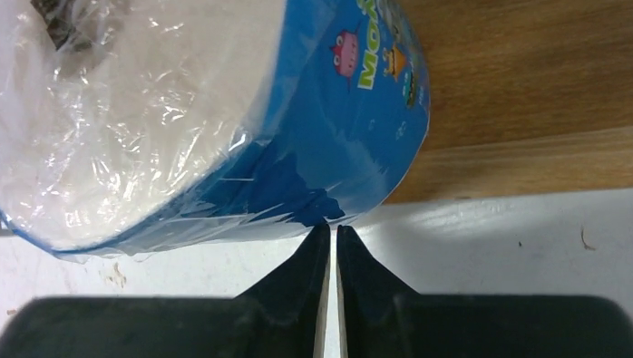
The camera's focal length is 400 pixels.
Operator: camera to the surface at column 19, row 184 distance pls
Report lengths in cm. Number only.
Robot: 8.9
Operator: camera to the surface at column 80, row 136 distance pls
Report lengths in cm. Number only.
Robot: 8.5
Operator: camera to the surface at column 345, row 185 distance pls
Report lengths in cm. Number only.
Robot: 11.6
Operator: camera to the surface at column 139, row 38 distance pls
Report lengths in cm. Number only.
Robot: 8.2
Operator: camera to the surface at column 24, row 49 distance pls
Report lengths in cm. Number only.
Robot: 9.3
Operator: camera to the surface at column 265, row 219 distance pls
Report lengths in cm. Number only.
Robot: 10.5
